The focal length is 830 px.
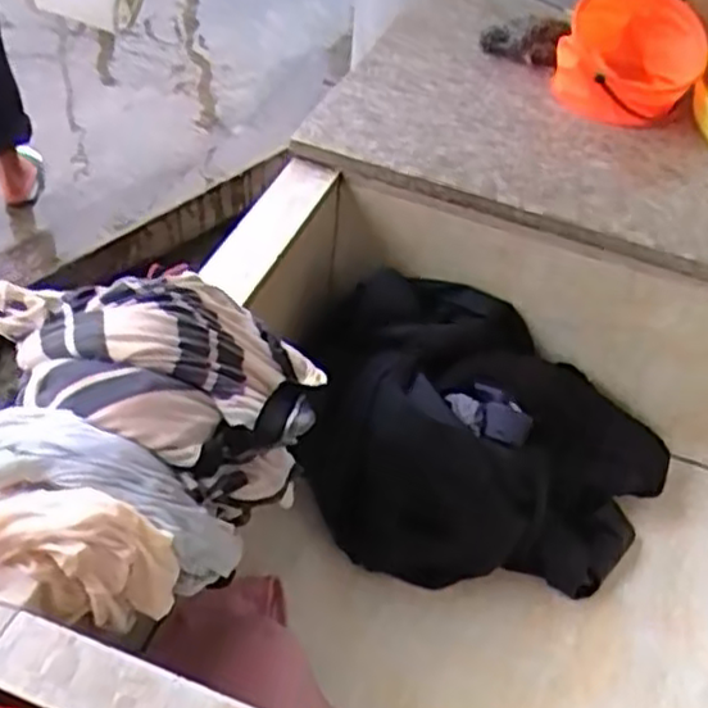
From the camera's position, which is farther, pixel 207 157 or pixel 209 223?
pixel 207 157

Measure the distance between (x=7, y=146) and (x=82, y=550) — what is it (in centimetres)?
169.4

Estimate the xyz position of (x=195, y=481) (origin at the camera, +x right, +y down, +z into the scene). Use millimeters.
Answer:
(-95, 77, 507)

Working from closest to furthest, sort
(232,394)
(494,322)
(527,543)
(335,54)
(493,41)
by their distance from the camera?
(232,394), (527,543), (494,322), (493,41), (335,54)

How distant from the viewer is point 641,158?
0.797 meters

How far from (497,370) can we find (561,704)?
0.277 m

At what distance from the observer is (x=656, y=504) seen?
77.5cm

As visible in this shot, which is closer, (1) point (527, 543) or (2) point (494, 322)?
(1) point (527, 543)

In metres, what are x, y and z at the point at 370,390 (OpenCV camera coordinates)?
(0.014, 0.030, 0.682)

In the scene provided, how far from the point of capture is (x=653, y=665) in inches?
28.21

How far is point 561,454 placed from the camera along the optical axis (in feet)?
2.278

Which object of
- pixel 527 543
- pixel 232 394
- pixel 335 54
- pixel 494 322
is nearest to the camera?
pixel 232 394

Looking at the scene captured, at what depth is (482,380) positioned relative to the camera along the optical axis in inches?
28.37

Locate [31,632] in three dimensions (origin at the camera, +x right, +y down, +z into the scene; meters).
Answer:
(-0.167, 0.145, 0.437)

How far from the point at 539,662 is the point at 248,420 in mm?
334

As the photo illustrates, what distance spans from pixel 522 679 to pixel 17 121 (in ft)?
5.516

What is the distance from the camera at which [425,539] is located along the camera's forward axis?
67.8 cm

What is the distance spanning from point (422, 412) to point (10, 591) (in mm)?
328

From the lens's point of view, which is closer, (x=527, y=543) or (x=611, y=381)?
(x=527, y=543)

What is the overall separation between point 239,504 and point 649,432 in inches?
17.07

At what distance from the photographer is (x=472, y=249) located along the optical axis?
2.441 feet

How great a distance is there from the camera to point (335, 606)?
27.03 inches

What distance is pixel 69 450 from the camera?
0.471 meters
